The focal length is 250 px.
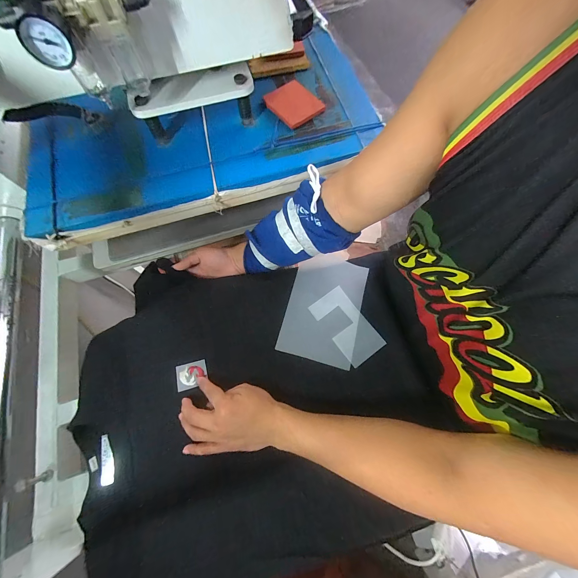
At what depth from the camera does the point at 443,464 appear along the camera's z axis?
25.2cm

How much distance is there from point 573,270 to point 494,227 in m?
0.055

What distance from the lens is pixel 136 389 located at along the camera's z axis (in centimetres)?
43.1

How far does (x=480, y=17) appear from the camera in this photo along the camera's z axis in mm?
185

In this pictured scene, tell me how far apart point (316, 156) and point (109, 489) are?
2.012 feet

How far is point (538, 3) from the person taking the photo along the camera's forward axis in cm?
15.5

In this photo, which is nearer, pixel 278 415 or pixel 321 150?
pixel 278 415

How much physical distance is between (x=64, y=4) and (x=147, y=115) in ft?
0.441

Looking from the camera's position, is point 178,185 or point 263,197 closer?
point 178,185

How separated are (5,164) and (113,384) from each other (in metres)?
0.421

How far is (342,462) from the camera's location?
300 millimetres

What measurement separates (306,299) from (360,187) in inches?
8.38

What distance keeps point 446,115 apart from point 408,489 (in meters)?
0.357

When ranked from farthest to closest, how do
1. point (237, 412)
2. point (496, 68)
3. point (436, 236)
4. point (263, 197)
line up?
point (263, 197), point (237, 412), point (436, 236), point (496, 68)

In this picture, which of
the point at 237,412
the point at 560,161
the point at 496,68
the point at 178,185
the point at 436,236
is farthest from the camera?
the point at 178,185

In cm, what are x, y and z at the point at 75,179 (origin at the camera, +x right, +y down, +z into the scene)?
(-34.5, -17.7, 40.5)

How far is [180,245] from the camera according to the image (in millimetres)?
524

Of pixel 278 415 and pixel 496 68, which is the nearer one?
pixel 496 68

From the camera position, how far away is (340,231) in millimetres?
365

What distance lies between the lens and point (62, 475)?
48.0 centimetres

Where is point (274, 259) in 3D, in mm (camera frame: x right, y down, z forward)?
(-25, -50, 431)

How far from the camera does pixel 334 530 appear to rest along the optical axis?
13.42 inches

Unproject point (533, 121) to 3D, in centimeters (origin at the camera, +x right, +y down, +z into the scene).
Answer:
(15.5, -10.6, 15.9)
